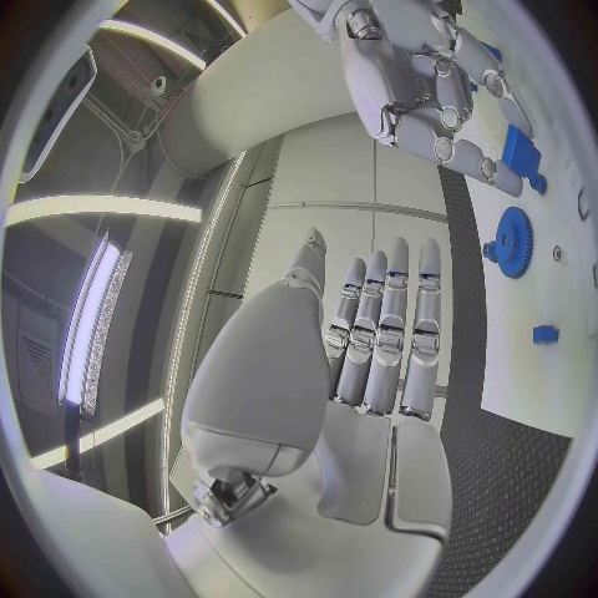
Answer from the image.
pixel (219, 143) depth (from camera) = 133cm.
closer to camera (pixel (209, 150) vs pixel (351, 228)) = Pixel (351, 228).
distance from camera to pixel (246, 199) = 200cm.
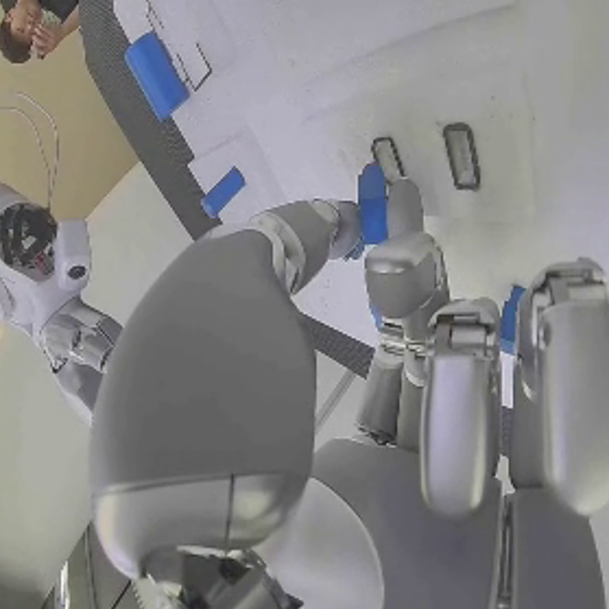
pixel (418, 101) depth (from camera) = 10cm.
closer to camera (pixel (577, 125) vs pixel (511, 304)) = Pixel (577, 125).
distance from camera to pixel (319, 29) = 10cm.
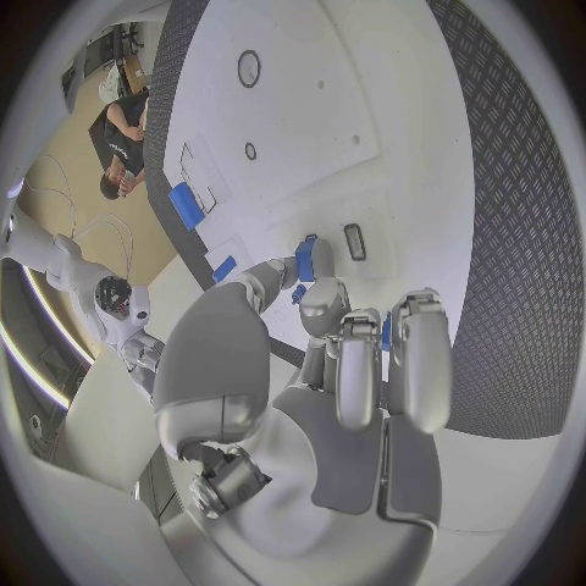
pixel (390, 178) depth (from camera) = 8cm.
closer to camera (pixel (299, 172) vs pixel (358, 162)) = Pixel (358, 162).
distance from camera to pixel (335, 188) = 10cm.
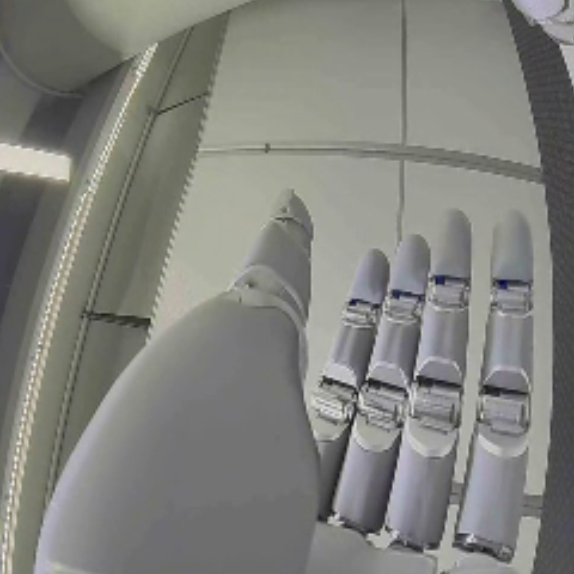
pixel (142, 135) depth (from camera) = 210cm.
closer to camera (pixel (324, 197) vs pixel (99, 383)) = Pixel (324, 197).
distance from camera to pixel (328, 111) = 116cm.
